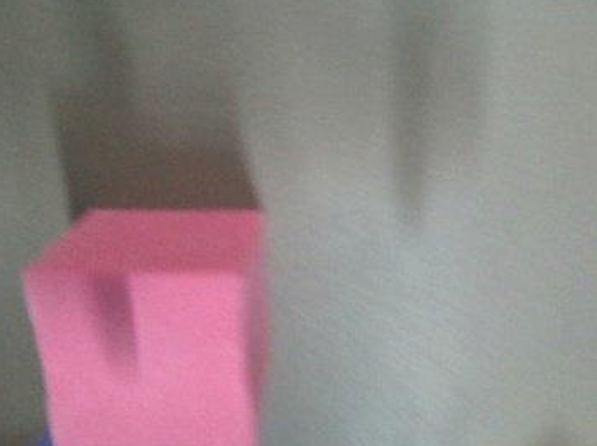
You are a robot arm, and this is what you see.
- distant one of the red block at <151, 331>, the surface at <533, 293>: The surface at <533, 293>.
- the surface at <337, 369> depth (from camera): 9.9 inches.
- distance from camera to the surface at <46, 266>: 7.2 inches.
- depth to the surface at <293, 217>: 9.2 inches.
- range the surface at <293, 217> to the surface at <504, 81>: 3.4 inches.
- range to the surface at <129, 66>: 8.7 inches.
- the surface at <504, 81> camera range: 8.5 inches.
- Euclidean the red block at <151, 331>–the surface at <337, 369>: 3.6 inches.
